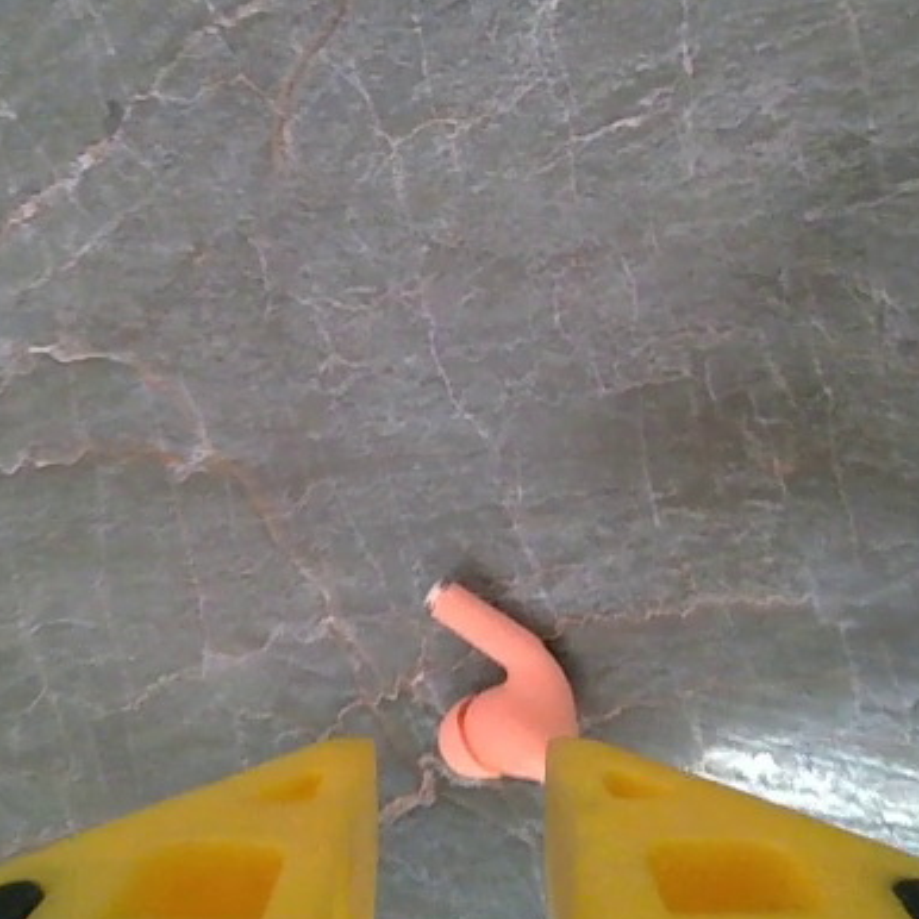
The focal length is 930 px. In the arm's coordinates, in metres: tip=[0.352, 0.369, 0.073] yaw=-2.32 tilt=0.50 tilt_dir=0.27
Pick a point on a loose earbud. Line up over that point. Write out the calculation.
Loose earbud: at (503, 720)
Going straight down, the gripper lands at: (602, 608)
Offset right in the picture ≈ -0.011 m
Offset up in the picture ≈ -0.014 m
Picture right, in the arm's axes = (cos(yaw), sin(yaw)) = (cos(-2.32), sin(-2.32)) = (-0.681, -0.732)
Picture up, in the arm's axes = (-sin(yaw), cos(yaw)) = (0.732, -0.681)
Move = offset right · picture right + offset up · picture up = -0.011 · (-0.681, -0.732) + (-0.014) · (0.732, -0.681) = (-0.003, 0.018) m
Goal = tip + move = (0.352, 0.369) + (-0.003, 0.018) = (0.349, 0.387) m
Distance to move = √((-0.003)² + 0.018²) = 0.018 m
Lined up before moving (within 0.02 m)? 0.018 < 0.02, so yes
